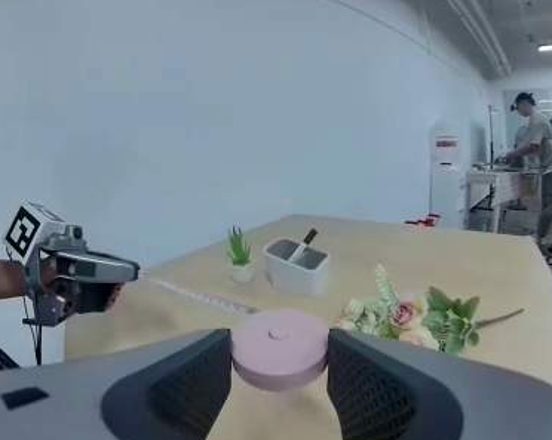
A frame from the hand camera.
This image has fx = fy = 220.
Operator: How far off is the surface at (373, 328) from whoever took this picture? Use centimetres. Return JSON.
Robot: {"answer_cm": 25.0}
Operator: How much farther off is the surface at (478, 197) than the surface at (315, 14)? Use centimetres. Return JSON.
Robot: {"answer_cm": 194.9}
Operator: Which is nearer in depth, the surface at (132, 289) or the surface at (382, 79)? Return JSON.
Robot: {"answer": "surface at (132, 289)"}
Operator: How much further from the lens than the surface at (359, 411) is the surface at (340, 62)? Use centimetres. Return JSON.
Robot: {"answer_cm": 120.1}
